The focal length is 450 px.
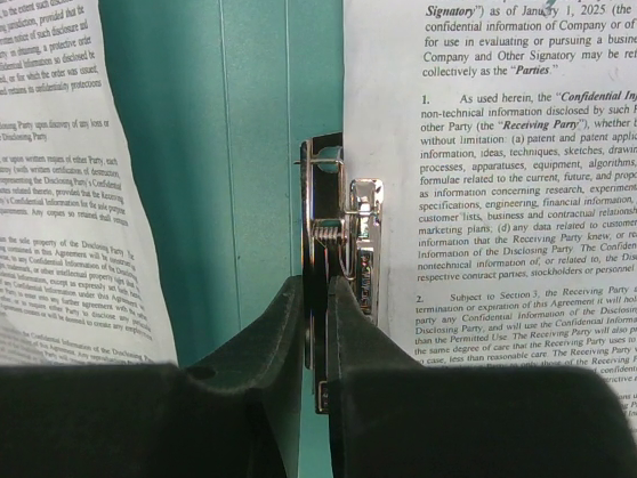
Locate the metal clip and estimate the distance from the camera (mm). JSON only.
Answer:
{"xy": [351, 228], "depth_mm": 145}

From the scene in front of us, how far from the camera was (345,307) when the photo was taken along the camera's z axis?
11.5cm

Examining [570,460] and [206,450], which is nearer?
[570,460]

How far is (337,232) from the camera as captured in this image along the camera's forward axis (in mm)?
143

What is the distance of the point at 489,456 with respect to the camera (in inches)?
1.17

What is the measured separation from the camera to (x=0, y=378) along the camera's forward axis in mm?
35

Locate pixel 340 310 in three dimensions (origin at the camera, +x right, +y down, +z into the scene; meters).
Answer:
(0.006, 0.018, 0.112)

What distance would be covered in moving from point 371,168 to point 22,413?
0.444ft

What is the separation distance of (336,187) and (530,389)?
0.113 metres

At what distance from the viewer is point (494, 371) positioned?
0.108ft

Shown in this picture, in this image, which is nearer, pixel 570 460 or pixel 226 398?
pixel 570 460

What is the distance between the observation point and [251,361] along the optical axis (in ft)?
0.272

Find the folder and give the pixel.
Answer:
[231,126]

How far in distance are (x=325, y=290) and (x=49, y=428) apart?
116 mm

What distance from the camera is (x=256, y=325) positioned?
10.4 cm

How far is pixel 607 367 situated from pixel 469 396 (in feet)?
0.584

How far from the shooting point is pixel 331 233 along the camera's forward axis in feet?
0.467

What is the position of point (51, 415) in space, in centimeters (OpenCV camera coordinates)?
(-1.9, 1.3, 3.3)
